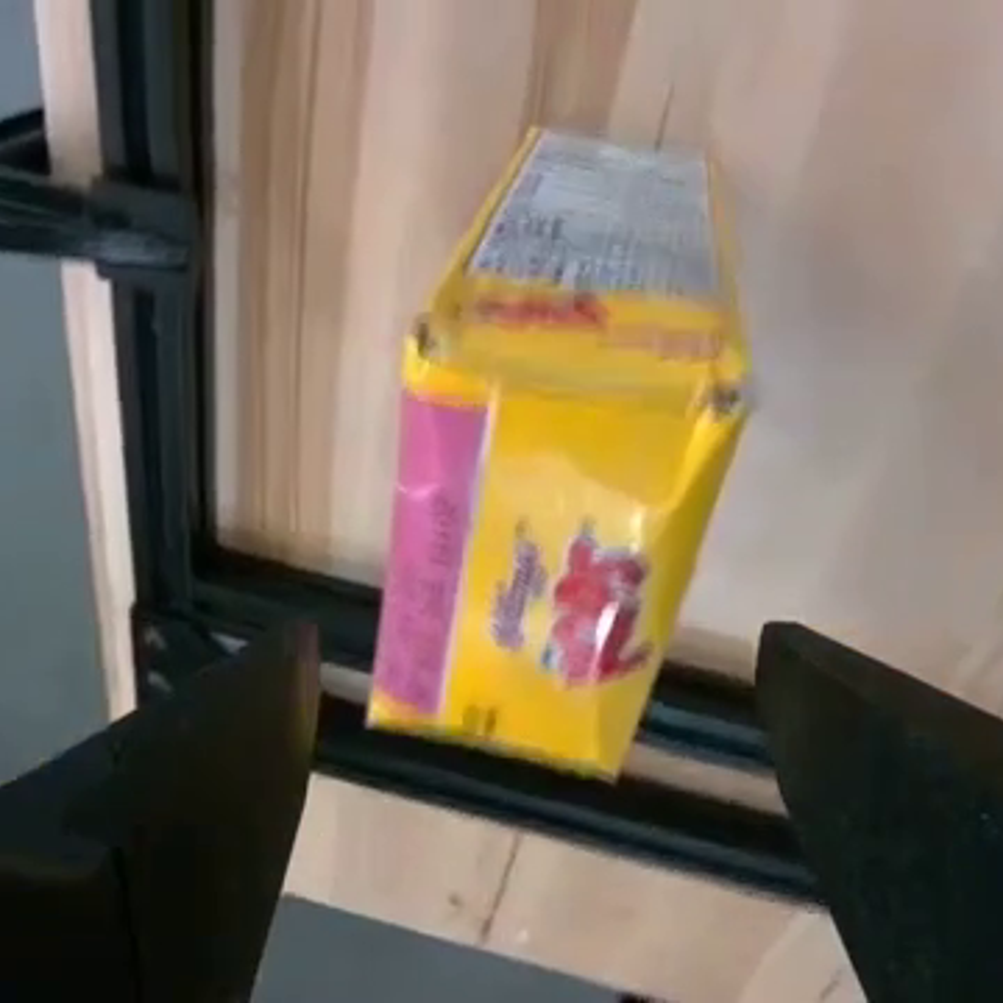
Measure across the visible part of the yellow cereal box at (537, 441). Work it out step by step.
Actual span: about 3.9 cm
Edge pixels: (403, 411), (720, 484)
Span in pixels = sqrt((720 - 403)^2 + (484 - 411)^2) = 325 px
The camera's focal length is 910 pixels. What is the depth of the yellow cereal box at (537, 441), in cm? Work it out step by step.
Distance = focal length * actual span / span in pixels = 910 * 3.9 / 325 = 10.9 cm
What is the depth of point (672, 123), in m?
0.198
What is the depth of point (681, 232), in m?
0.142
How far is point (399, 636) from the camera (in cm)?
13.0
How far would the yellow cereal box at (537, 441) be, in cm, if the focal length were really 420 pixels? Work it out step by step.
Distance = focal length * actual span / span in pixels = 420 * 3.9 / 325 = 5.0 cm
